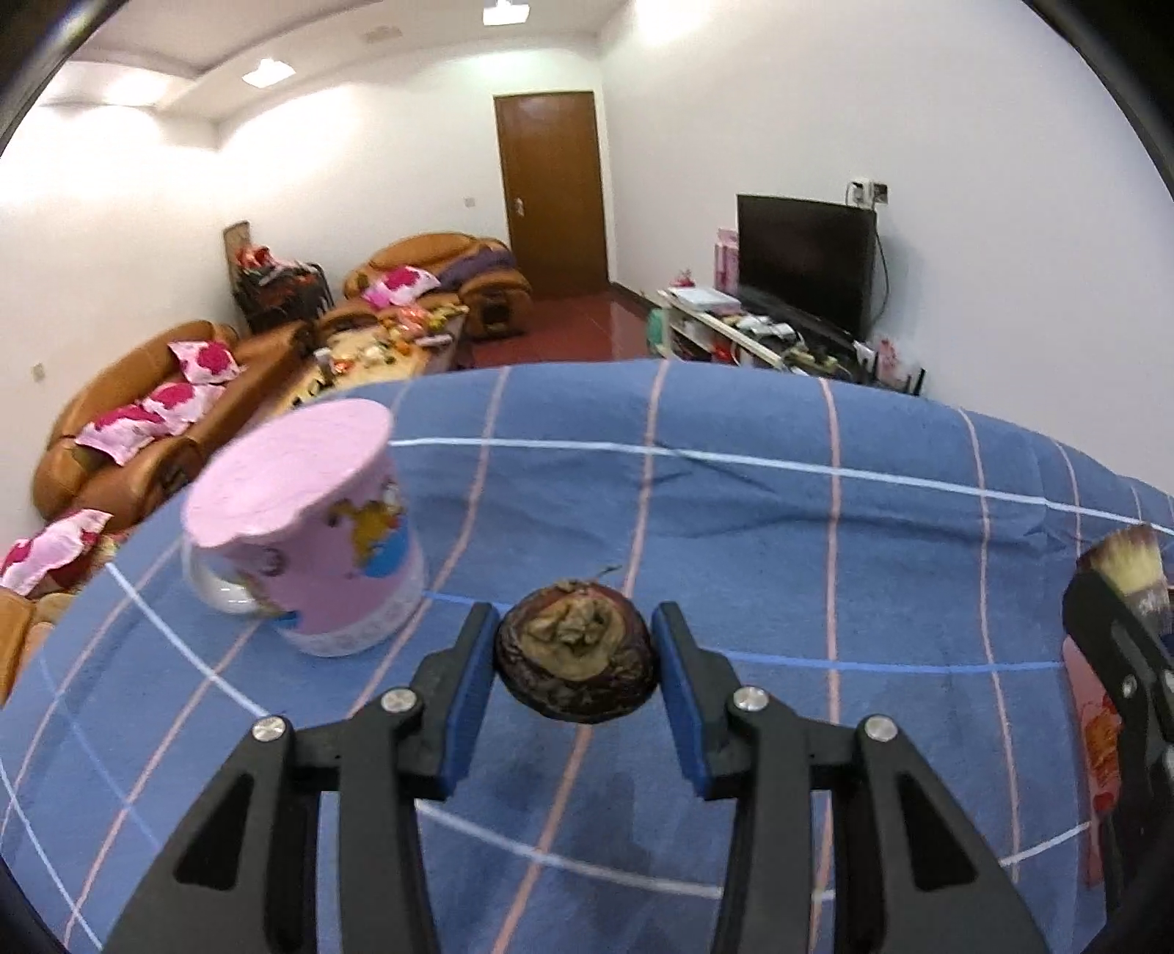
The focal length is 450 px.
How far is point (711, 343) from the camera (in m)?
1.783
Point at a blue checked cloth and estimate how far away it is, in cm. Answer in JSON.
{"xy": [874, 551], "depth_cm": 17.4}
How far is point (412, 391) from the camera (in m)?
0.290
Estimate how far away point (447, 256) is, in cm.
311.4
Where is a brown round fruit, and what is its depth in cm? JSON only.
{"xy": [577, 657], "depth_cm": 10.1}
